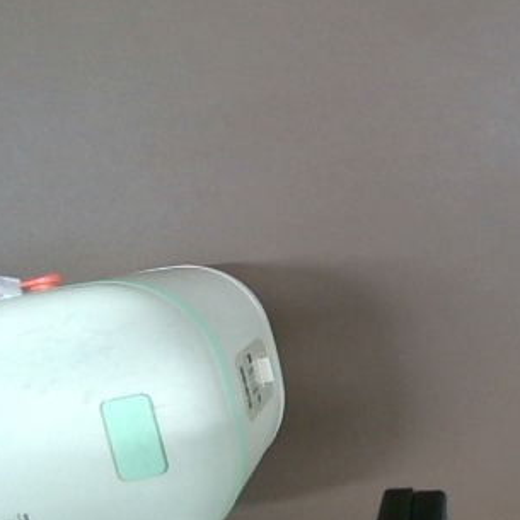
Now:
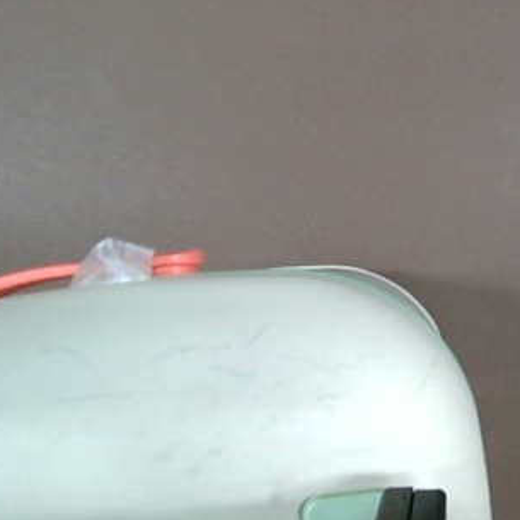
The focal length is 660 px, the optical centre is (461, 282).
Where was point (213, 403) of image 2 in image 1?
[48, 357]
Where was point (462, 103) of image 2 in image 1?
[266, 138]
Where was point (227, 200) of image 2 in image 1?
[115, 225]
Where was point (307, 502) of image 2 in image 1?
[103, 403]
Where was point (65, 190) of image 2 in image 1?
[7, 231]
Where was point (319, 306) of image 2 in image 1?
[101, 301]
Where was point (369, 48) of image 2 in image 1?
[195, 108]
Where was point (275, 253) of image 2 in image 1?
[153, 258]
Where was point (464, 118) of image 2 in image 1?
[269, 149]
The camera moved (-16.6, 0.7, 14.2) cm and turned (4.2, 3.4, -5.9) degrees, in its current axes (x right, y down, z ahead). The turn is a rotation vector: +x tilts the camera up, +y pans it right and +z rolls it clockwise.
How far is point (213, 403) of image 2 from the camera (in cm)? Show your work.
In image 1: (48, 357)
Lens distortion: small
With the camera's turn undone = (48, 357) rotated by (-4.2, -3.4, 5.9) degrees = (-21, 363)
Parallax in x = -21 - 213 = -234 px
Pixels from centre = -21 - 461 = -482 px
Depth = (focal length * move right - pixels from centre * move ahead) / parallax = (660 * (-16.6) - (-482) * 14.2) / (-234) = (-10956 - (-6844.4)) / (-234) = -4111.6 / (-234) = 17.6 cm
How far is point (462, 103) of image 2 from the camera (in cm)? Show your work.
In image 1: (266, 138)
Lens distortion: small
With the camera's turn undone = (266, 138) rotated by (-4.2, -3.4, 5.9) degrees = (239, 164)
Parallax in x = 239 - 462 = -223 px
Pixels from centre = 239 - 461 = -222 px
Depth = (focal length * move right - pixels from centre * move ahead) / parallax = (660 * (-16.6) - (-222) * 14.2) / (-223) = (-10956 - (-3152.4)) / (-223) = -7803.6 / (-223) = 35.0 cm
